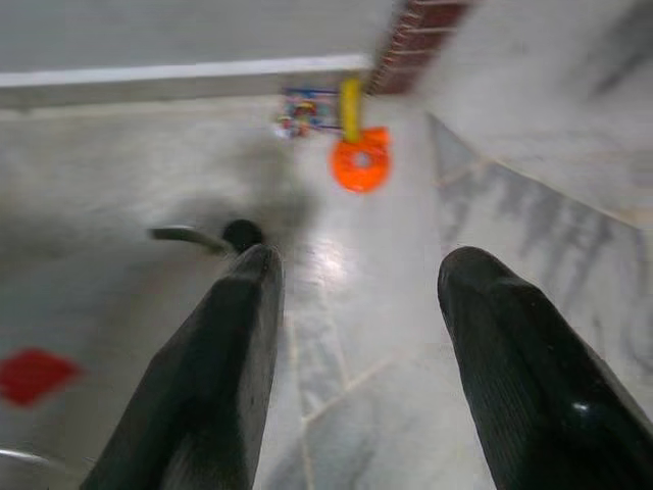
Please verify whether the lens is less than 200 cm from the floor @ (x=347, y=307). Return a boolean.
Answer: true
Which of the two, the spot at (x=382, y=364) or the spot at (x=601, y=380), is further from the camera?
Answer: the spot at (x=382, y=364)
What is the distance between the camera and the spot at (x=395, y=421)?
Answer: 66.0 cm
How far from the floor @ (x=347, y=307) is the spot at (x=395, y=421)?
Answer: 20.0 cm
i need the depth for the spot at (x=83, y=196)
Answer: 62.2 cm
Measure how far the spot at (x=546, y=218) and the spot at (x=382, y=364) are from each other.
Answer: 35.4 cm
